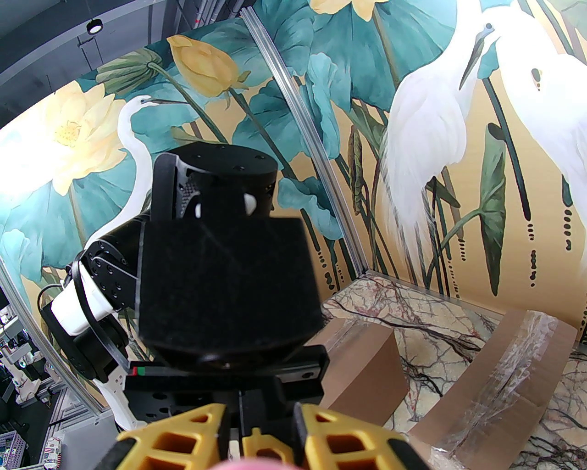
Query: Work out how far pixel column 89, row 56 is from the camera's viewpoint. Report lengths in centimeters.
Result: Roughly 280.2 cm.
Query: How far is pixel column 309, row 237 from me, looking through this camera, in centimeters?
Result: Roughly 94.5 cm.
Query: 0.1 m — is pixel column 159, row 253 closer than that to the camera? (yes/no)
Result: Yes.
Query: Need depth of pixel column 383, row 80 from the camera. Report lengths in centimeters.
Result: Roughly 53.6 cm.
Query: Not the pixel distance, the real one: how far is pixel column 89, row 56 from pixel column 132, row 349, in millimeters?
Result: Roughly 3712 mm.
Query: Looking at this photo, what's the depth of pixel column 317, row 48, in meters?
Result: Roughly 0.653 m.
